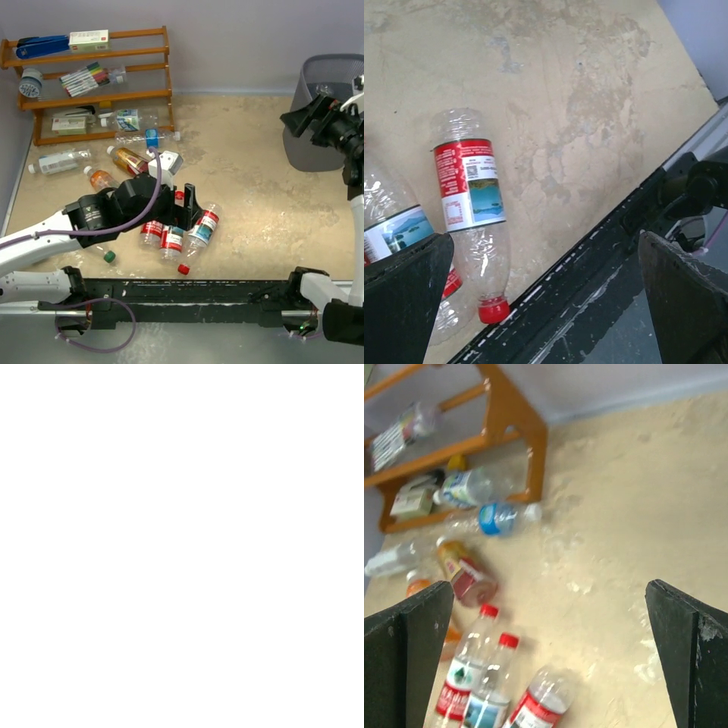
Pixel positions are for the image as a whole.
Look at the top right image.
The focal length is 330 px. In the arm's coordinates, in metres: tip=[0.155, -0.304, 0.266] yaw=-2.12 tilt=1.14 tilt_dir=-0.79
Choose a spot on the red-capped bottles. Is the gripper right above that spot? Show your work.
Red-capped bottles: at (463, 183)
Going straight down, the gripper lands at: (450, 253)
Error right in the picture ≈ -0.002 m
Error up in the picture ≈ 0.067 m
Picture right, in the arm's axes = (cos(yaw), sin(yaw)) = (cos(-2.12), sin(-2.12)) = (-0.522, -0.853)
Picture up, in the arm's axes = (-sin(yaw), cos(yaw)) = (0.853, -0.522)
Move = error right · picture right + error up · picture up = -0.002 · (-0.522, -0.853) + 0.067 · (0.853, -0.522) = (0.058, -0.033) m
Target = tip + move = (0.155, -0.304) + (0.058, -0.033) = (0.213, -0.337) m
Length of the move = √(0.058² + (-0.033)²) = 0.067 m
Lined up (within 0.02 m)? 0.067 ≥ 0.02, so no
